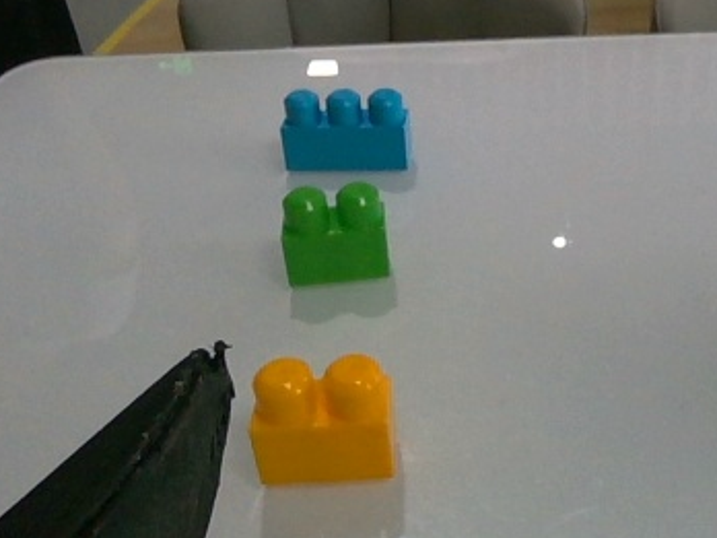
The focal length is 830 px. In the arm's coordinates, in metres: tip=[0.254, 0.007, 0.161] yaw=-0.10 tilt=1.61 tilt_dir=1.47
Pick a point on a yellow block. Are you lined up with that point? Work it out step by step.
Yellow block: pixel (322, 419)
Spot straight below the gripper: below the picture
Gap right in the picture ≈ -0.070 m
Gap up in the picture ≈ 0.192 m
Picture right, in the arm's axes = (cos(yaw), sin(yaw)) = (cos(-0.10), sin(-0.10)) = (0.995, -0.100)
Picture up, in the arm's axes = (-sin(yaw), cos(yaw)) = (0.100, 0.995)
Move = gap right * picture right + gap up * picture up = -0.070 * (0.995, -0.100) + 0.192 * (0.100, 0.995) = (-0.050, 0.198) m
New position = tip + move = (0.254, 0.007) + (-0.050, 0.198) = (0.204, 0.205) m
Distance to move = sqrt((-0.050)^2 + 0.198^2) = 0.204 m
Lined up (within 0.02 m)? 0.204 >= 0.02, so no
